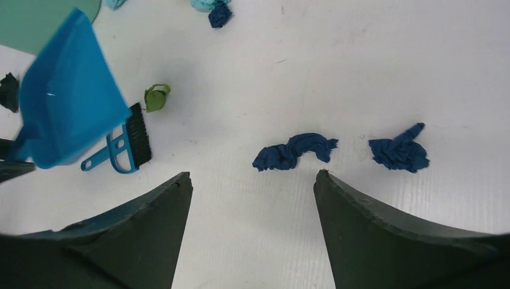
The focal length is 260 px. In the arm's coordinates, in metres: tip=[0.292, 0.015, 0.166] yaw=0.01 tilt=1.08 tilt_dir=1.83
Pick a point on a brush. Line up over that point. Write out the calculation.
Brush: at (130, 142)
Spot straight below the gripper: (309, 178)
Offset right in the picture ≈ -0.277 m
Offset up in the picture ≈ 0.057 m
Picture right, in the arm's axes = (cos(yaw), sin(yaw)) = (cos(0.01), sin(0.01)) = (1.000, 0.010)
Picture up, in the arm's axes = (-sin(yaw), cos(yaw)) = (-0.010, 1.000)
Move = offset right * picture right + offset up * picture up = -0.277 * (1.000, 0.010) + 0.057 * (-0.010, 1.000) = (-0.278, 0.054) m
New position = tip + move = (0.292, 0.015) + (-0.278, 0.054) = (0.014, 0.069) m
Length of the move = sqrt((-0.278)^2 + 0.054^2) = 0.283 m
Lined up before moving (within 0.02 m)? 0.283 >= 0.02, so no
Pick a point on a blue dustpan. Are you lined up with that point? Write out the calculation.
Blue dustpan: at (73, 108)
Spot straight below the gripper: (309, 178)
Offset right in the picture ≈ -0.190 m
Offset up in the picture ≈ 0.066 m
Picture right, in the arm's axes = (cos(yaw), sin(yaw)) = (cos(0.01), sin(0.01)) = (1.000, 0.010)
Picture up, in the arm's axes = (-sin(yaw), cos(yaw)) = (-0.010, 1.000)
Move = offset right * picture right + offset up * picture up = -0.190 * (1.000, 0.010) + 0.066 * (-0.010, 1.000) = (-0.191, 0.064) m
New position = tip + move = (0.292, 0.015) + (-0.191, 0.064) = (0.101, 0.079) m
Length of the move = sqrt((-0.191)^2 + 0.064^2) = 0.201 m
Lined up (within 0.02 m)? 0.201 >= 0.02, so no
